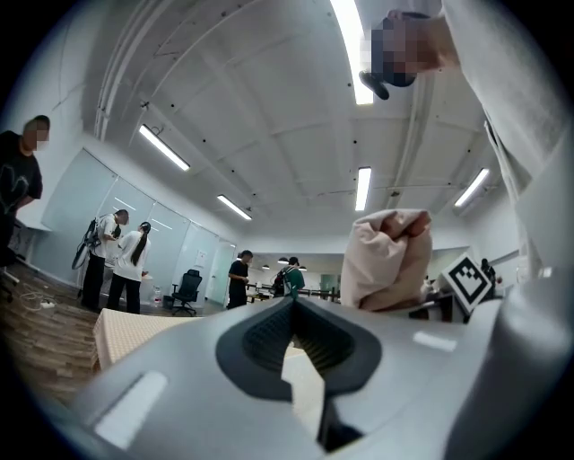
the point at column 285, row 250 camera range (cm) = 434
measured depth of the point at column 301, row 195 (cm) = 406
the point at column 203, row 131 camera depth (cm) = 220
